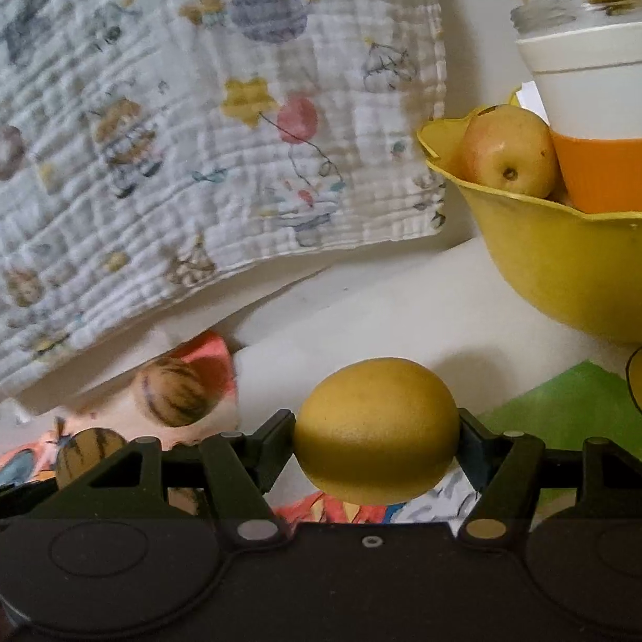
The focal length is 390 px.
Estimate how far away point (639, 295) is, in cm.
12.9
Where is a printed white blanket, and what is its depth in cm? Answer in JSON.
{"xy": [158, 130], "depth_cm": 17.2}
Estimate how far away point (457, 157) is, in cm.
19.2
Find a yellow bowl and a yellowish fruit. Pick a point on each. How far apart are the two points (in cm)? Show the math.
Yellow bowl: at (630, 278), depth ≈ 12.3 cm
Yellowish fruit: at (375, 438), depth ≈ 11.3 cm
Difference in the image plane ≈ 10.9 cm
Depth difference = 12.3 - 11.3 = 1.0 cm
Straight-line distance = √(difference in the image plane² + depth difference²) = √(10.9² + 1.0²) = 10.9 cm
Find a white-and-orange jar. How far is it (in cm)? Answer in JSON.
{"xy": [607, 66], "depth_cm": 10.3}
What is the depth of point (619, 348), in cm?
17.4
